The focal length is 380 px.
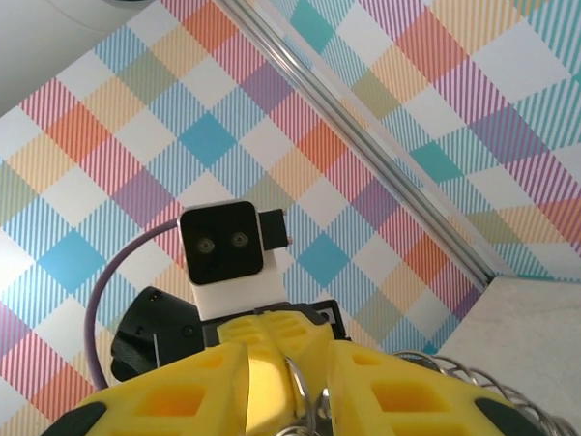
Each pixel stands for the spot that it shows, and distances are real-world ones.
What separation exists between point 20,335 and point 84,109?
43.6cm

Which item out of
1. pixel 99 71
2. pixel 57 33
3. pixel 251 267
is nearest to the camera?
pixel 251 267

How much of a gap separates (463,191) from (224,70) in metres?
0.546

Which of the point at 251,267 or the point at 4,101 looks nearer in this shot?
the point at 251,267

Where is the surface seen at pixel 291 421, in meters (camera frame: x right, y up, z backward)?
(0.000, -0.062, -0.116)

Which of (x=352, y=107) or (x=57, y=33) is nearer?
(x=352, y=107)

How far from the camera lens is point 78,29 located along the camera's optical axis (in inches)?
87.02

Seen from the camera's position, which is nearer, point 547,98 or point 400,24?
point 547,98

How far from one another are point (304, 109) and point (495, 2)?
442mm

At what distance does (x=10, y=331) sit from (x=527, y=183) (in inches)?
36.10

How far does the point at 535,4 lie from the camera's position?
417mm

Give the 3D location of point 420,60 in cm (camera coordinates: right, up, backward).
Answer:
(19.8, 24.2, -58.3)

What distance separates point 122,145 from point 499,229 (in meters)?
0.757

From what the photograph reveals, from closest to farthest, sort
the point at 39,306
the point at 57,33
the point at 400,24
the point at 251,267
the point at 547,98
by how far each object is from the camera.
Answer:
1. the point at 251,267
2. the point at 547,98
3. the point at 400,24
4. the point at 39,306
5. the point at 57,33

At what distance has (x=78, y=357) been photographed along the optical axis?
0.684m

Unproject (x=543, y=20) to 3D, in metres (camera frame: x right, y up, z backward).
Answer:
(0.280, 0.218, -0.423)

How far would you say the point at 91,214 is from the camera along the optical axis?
0.712 metres

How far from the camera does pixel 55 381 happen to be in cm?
67.2

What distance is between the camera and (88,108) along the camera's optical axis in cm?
72.6

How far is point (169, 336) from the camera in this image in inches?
7.43

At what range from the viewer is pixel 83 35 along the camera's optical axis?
2.253 m

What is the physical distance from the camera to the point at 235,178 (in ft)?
2.576

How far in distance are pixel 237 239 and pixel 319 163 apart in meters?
0.648
